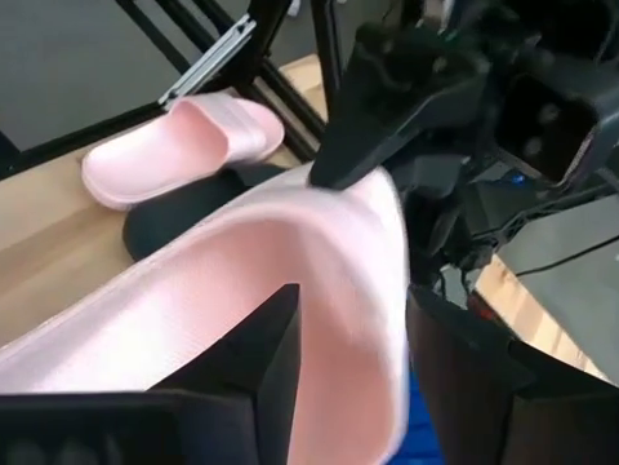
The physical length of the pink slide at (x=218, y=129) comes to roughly 237 millimetres.
